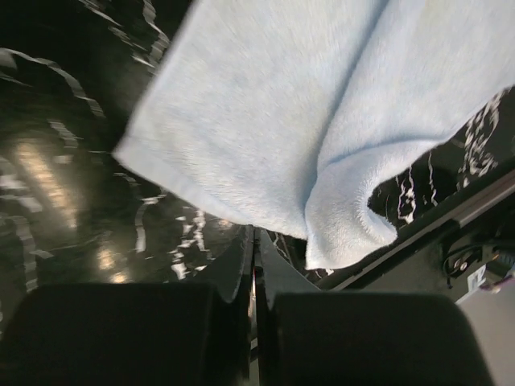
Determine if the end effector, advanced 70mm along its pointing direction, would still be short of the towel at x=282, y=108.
Yes.
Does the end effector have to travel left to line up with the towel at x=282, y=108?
No.
